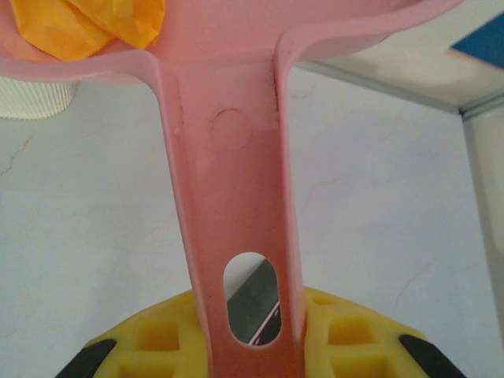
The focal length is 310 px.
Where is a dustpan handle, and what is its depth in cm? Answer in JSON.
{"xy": [226, 134], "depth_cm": 7.3}
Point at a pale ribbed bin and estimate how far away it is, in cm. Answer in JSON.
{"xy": [25, 100], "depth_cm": 34.8}
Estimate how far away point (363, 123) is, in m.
0.640
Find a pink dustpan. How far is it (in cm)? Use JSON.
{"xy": [216, 70], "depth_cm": 6.9}
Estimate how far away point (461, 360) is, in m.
0.603
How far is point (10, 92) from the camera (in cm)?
32.3
